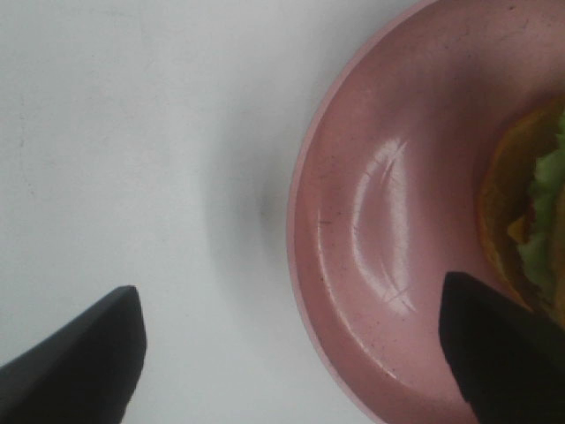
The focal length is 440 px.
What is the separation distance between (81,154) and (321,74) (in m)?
0.112

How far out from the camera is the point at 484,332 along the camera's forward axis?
0.094 m

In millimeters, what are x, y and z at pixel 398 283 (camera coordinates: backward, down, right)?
(-211, 42, 55)

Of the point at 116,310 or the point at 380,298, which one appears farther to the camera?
the point at 380,298

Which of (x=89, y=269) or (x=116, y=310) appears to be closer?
(x=116, y=310)

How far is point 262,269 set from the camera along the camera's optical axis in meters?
0.206

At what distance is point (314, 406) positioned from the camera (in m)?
0.217

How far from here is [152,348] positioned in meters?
0.208

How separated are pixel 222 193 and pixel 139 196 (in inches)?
1.46

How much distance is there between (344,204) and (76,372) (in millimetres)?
136

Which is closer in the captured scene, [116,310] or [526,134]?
[116,310]

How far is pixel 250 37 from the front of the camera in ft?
0.637

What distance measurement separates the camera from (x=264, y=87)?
0.646 ft

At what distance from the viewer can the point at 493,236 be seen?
19.4 cm

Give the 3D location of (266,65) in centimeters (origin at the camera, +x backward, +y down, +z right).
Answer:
(-19.6, -5.7, -0.8)

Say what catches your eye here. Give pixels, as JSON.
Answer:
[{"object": "burger", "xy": [530, 221]}]

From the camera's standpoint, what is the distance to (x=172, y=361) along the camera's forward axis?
0.689 feet
